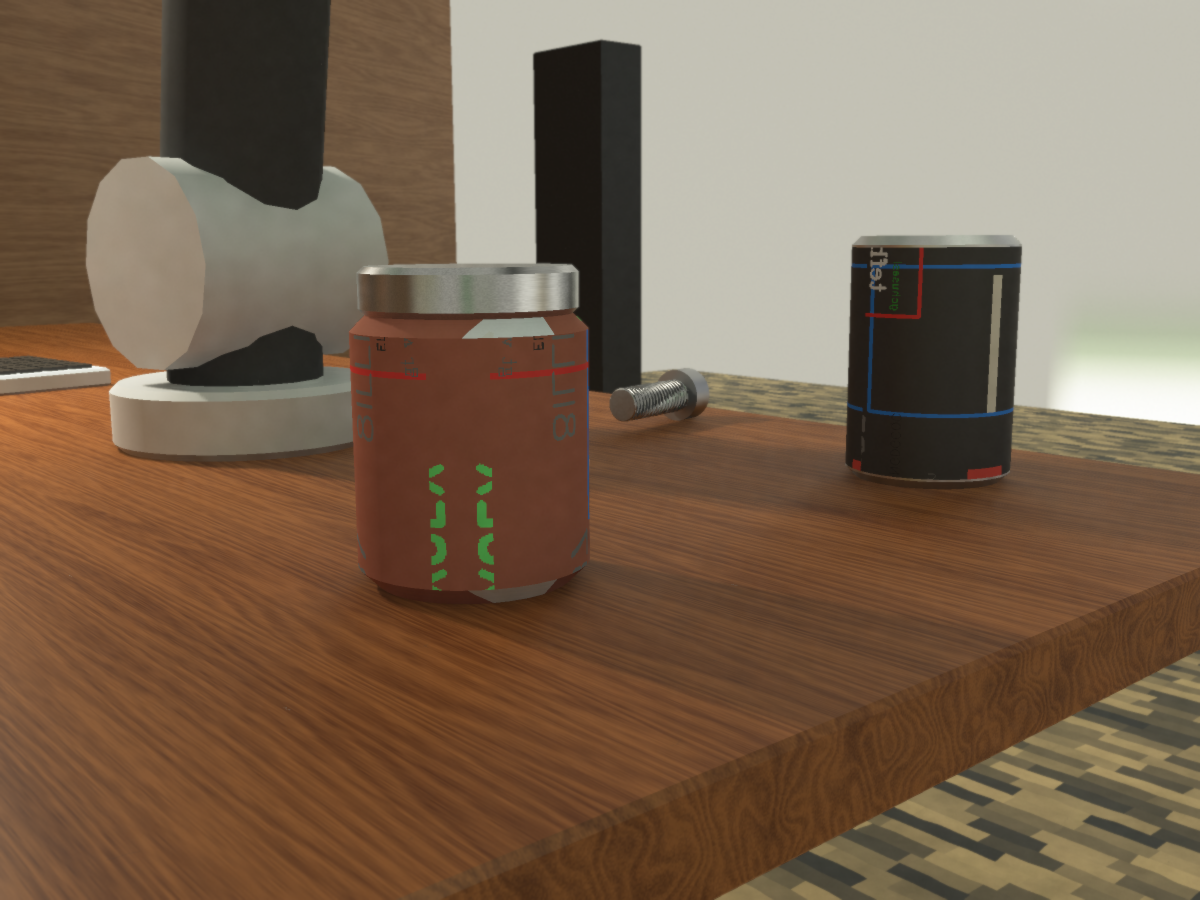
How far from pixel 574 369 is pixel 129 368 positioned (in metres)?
0.81

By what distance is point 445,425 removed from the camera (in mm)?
352

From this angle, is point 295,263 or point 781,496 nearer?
point 781,496

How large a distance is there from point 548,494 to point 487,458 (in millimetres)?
23

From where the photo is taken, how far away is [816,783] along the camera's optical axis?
0.27 m

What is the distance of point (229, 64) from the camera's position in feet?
1.94

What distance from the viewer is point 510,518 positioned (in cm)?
35.9

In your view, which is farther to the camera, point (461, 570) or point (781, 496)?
point (781, 496)

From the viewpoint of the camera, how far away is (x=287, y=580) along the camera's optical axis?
0.39 metres

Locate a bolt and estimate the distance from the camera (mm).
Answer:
(663, 397), 710 mm

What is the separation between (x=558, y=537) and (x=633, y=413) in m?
0.32

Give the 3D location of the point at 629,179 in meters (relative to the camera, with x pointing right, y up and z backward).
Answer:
(0.075, 0.689, -3.080)

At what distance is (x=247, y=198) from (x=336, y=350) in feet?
0.37

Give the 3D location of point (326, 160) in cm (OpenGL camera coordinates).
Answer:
(-103.5, 109.6, -457.6)

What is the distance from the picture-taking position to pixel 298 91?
0.61 metres

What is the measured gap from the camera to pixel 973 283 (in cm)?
51.3

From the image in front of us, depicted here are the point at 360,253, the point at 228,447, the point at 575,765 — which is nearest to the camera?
the point at 575,765

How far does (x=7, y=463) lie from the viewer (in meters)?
0.61
